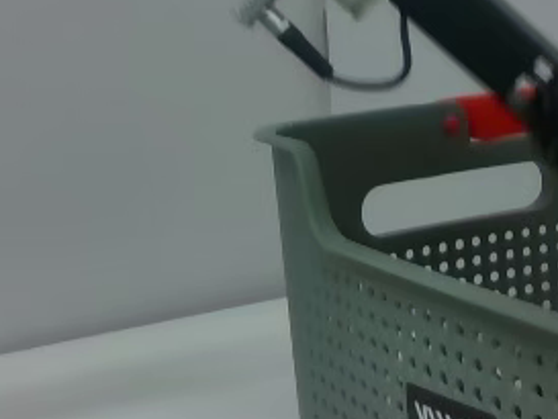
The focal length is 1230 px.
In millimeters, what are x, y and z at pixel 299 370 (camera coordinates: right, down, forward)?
(9, 74, 570)

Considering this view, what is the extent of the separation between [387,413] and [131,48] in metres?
0.516

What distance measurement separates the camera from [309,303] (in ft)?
1.773

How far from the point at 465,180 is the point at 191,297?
9.79 inches

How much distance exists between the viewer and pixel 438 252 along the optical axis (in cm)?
64.1

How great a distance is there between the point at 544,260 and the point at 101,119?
40.2cm

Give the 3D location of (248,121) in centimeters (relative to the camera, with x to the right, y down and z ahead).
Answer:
(-2.5, -7.1, 99.2)

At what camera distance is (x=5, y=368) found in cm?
88.9

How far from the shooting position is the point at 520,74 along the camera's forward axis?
0.477 metres

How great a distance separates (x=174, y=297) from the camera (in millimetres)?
995

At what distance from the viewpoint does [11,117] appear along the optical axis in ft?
2.986

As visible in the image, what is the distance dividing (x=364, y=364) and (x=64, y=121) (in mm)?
488

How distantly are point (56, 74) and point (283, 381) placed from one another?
0.288m

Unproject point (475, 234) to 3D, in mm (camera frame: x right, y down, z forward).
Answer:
(103, 13, 648)

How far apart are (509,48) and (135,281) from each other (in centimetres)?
55.6

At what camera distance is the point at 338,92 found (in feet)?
3.290

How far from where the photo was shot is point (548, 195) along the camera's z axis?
0.662 m

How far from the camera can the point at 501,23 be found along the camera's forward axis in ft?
1.542
